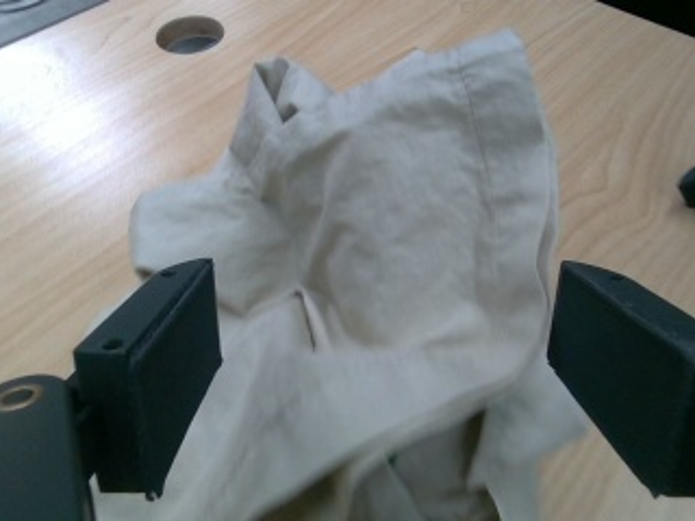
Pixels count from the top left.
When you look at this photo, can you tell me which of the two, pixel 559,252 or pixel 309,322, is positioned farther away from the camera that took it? pixel 559,252
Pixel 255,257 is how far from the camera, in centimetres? 22.3 cm
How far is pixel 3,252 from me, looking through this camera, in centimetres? 23.5 cm
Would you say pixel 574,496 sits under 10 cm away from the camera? no
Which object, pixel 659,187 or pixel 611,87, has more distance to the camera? pixel 611,87
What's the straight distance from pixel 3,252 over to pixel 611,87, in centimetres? 37.4 cm
